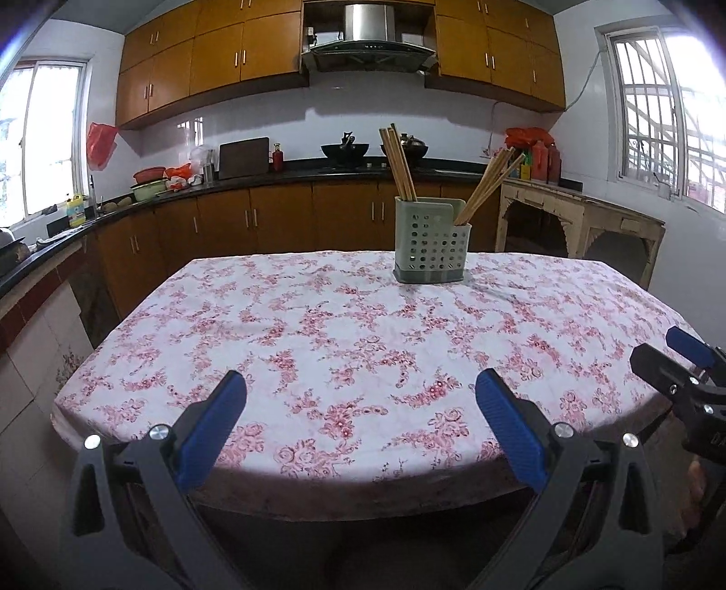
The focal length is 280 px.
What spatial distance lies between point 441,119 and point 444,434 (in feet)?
7.43

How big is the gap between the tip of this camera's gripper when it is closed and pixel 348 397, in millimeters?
145

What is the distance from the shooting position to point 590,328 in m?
0.34

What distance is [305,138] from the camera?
6.065 feet

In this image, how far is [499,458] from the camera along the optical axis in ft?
0.62

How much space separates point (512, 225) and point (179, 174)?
2521 millimetres

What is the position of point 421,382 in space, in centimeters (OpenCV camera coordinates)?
(6.2, 9.0, 27.6)

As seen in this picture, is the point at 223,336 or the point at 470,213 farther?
the point at 470,213

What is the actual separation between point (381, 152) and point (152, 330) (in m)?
2.00

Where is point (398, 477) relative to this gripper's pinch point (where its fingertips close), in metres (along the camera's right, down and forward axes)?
(0.029, 0.107, 0.055)

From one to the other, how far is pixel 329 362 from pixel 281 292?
0.660 feet

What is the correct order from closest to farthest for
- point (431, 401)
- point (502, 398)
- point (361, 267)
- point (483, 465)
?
point (502, 398) < point (483, 465) < point (431, 401) < point (361, 267)

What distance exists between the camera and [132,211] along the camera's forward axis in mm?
1244

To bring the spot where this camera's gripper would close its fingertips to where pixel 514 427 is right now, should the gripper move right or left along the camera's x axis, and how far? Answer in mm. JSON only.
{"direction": "right", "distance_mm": 52}

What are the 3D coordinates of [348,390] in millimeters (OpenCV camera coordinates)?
(-13, 93, 268)

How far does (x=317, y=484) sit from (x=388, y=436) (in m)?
0.07

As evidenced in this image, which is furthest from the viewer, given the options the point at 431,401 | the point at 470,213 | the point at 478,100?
the point at 478,100

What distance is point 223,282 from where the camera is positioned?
1.637ft

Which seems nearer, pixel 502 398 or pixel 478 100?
pixel 502 398

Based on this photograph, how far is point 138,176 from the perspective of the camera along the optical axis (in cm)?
152.6

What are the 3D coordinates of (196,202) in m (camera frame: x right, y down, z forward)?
(-1.051, -0.596, 1.476)

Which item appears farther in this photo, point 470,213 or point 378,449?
point 470,213

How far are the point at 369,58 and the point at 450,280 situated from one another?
70.80 inches

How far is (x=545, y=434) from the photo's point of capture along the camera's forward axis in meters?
0.07

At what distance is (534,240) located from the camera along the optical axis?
1.44 meters

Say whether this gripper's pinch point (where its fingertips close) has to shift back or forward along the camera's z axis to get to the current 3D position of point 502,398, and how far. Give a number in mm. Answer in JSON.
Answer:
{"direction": "back", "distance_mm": 42}

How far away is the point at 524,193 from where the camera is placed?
124.3 cm
